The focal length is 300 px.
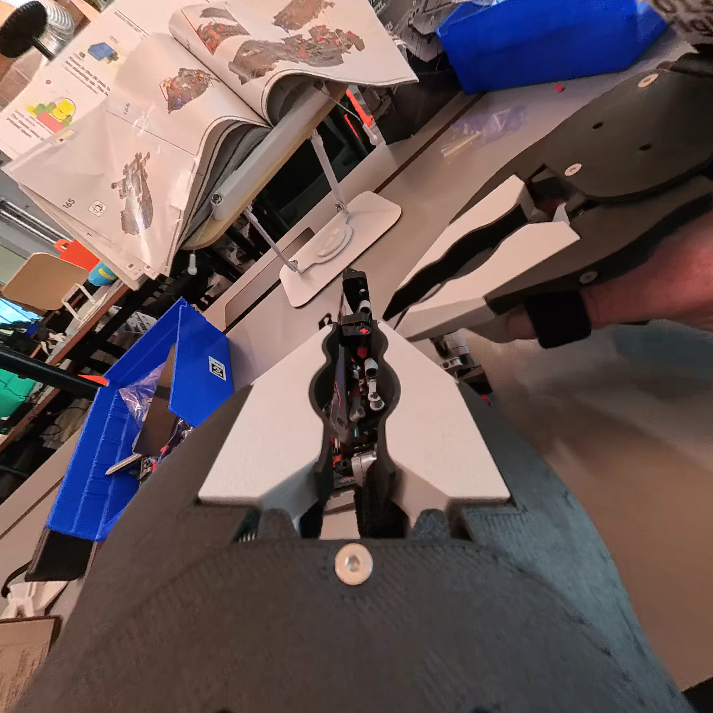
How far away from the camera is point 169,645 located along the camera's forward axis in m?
0.041

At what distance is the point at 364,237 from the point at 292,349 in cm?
20.9

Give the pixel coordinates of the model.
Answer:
[355,305]

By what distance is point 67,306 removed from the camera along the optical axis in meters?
1.699

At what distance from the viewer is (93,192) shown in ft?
1.162

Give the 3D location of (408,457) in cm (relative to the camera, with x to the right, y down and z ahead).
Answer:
(1.2, 2.4, 7.1)

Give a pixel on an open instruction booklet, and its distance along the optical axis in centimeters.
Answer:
(154, 116), 33.0 centimeters

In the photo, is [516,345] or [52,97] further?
[52,97]

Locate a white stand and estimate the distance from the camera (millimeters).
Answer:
[347,247], 483 millimeters

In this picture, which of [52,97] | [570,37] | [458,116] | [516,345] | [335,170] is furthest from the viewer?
[335,170]

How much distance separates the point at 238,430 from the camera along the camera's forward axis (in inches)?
3.09

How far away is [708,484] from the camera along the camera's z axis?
0.501 feet

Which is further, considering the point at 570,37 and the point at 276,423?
the point at 570,37

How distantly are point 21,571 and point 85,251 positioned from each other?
1.987 metres

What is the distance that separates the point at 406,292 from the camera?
0.598ft

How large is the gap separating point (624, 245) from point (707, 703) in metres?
0.192

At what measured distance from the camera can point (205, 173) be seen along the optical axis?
322mm

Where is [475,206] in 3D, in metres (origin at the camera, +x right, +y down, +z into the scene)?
(0.067, -0.084, 0.167)

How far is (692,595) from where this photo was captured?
0.139 meters
